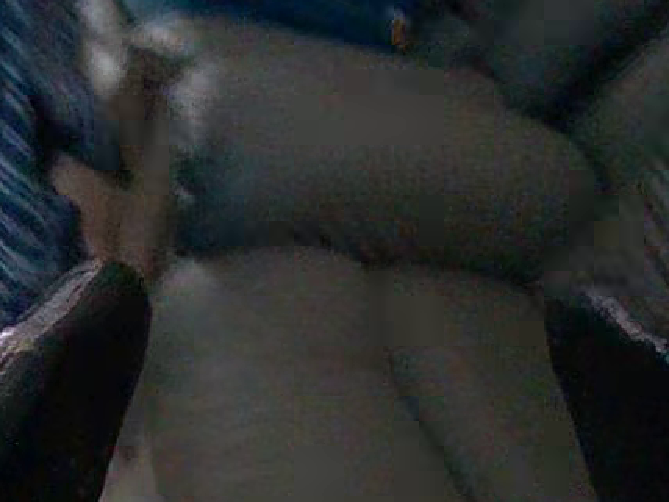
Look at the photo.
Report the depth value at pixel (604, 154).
Looks like 84 centimeters.
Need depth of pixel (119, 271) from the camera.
9 centimeters.
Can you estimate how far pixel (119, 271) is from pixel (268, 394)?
Roughly 44 centimeters.
